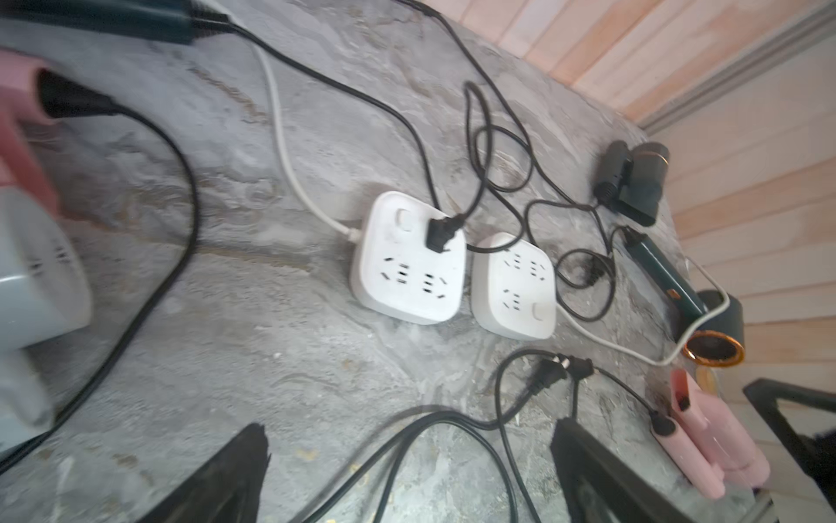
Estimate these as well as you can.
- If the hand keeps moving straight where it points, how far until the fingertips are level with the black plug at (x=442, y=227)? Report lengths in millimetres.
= 167
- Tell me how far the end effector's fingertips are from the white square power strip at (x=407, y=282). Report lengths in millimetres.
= 145
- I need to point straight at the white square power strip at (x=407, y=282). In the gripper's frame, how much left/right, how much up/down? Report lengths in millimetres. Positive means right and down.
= (-2, 28)
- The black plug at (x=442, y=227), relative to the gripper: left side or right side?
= right
